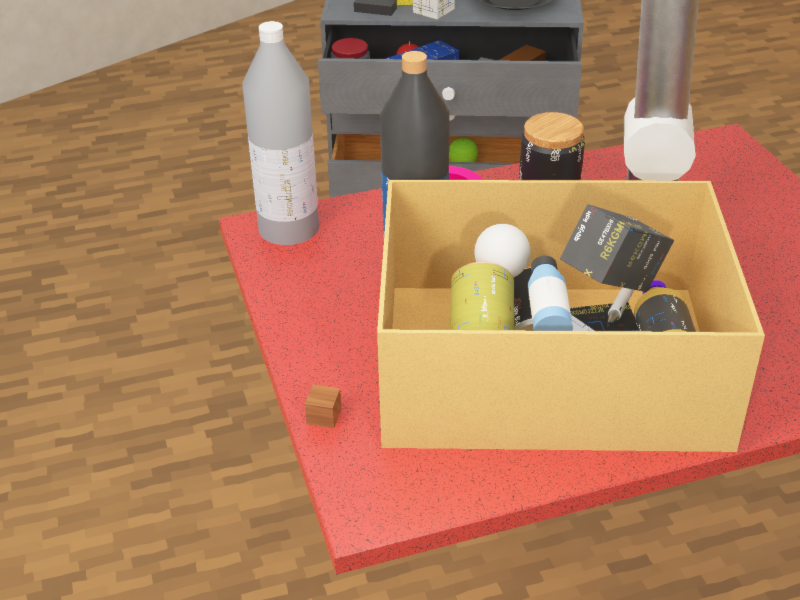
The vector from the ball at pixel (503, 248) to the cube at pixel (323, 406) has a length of 0.9 feet.
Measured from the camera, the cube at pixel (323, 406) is 4.2 feet away.
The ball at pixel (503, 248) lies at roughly 4.3 feet from the camera.
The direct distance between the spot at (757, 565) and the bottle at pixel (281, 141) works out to 4.4 feet.
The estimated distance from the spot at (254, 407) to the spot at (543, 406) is 4.8 feet.
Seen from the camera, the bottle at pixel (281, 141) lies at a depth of 4.9 feet.
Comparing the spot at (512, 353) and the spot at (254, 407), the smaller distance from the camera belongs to the spot at (512, 353).
